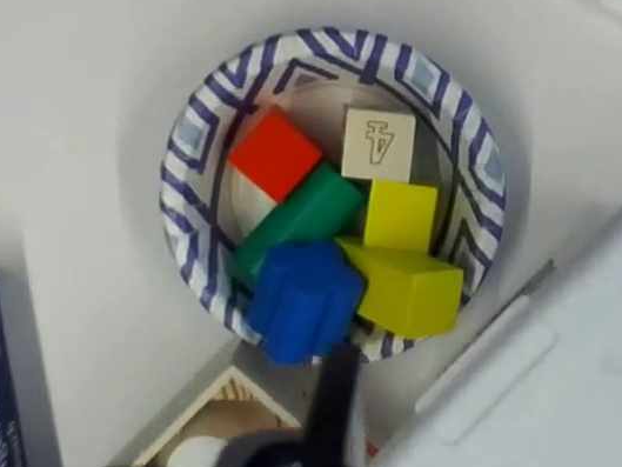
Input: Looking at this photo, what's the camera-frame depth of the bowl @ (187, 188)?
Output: It's 40.3 centimeters away.
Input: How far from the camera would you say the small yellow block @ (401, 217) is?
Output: Roughly 40.4 centimeters.
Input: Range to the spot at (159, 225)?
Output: The spot at (159, 225) sits about 44.2 centimeters away.
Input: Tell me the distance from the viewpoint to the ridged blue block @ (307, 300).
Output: Looks like 38.7 centimeters.
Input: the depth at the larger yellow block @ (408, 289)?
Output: It's roughly 38.5 centimeters from the lens.
